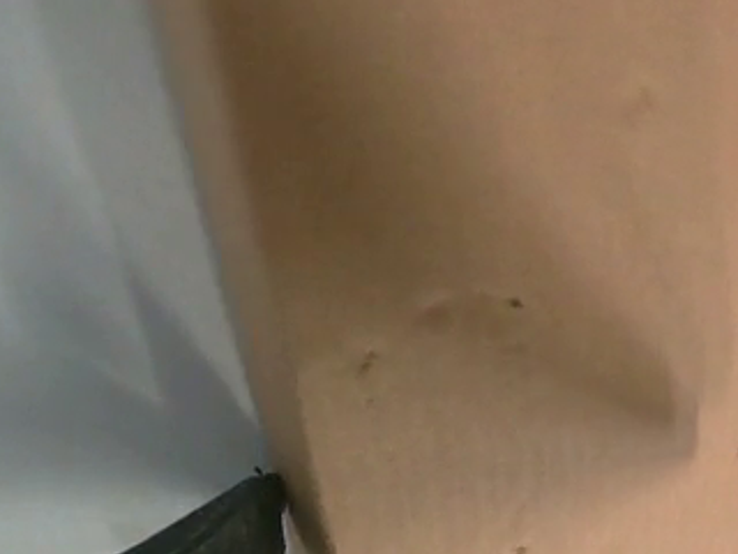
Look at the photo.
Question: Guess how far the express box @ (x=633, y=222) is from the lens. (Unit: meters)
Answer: 0.124 meters

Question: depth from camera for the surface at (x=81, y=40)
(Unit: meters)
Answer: 0.119 meters

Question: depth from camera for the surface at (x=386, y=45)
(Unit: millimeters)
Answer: 99 millimeters

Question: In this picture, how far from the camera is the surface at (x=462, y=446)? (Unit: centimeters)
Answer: 12.7 centimeters

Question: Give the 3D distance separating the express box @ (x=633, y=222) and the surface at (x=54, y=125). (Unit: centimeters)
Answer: 7.6 centimeters

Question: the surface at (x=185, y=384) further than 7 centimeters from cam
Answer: yep

